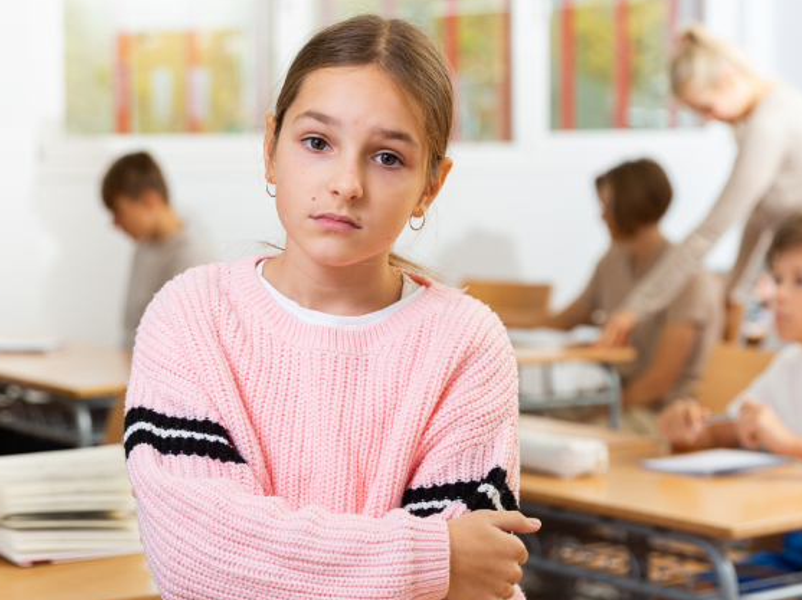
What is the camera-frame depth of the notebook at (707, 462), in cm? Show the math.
Edges: (642, 466), (789, 460)
True size across the view ≈ 26.7 cm
Size in pixels = √((789 − 642)² + (466 − 460)²) = 147 px
Focal length ≈ 1410 px
Distance from the camera = focal length × true size ÷ size in pixels = 1410 × 26.7 ÷ 147 = 256.1 cm
